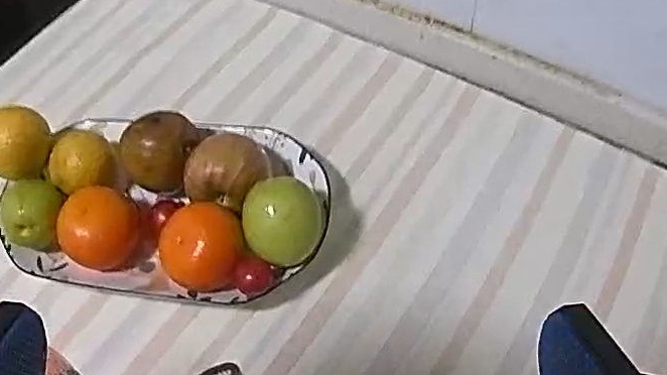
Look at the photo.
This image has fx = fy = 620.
Does dragging the small orange seen at column 202, row 242 rightward take it away from the middle of the image?
no
Suppose a fan blew on the small orange seen at column 202, row 242 from the side that faces the centre of the picture. Which way would it get pushed, right or left?
left
